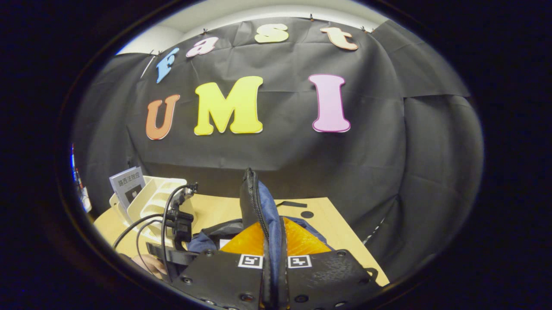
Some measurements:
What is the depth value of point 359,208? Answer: around 0.61 m
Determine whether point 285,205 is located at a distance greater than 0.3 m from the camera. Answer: yes
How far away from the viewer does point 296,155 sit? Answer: around 0.59 m
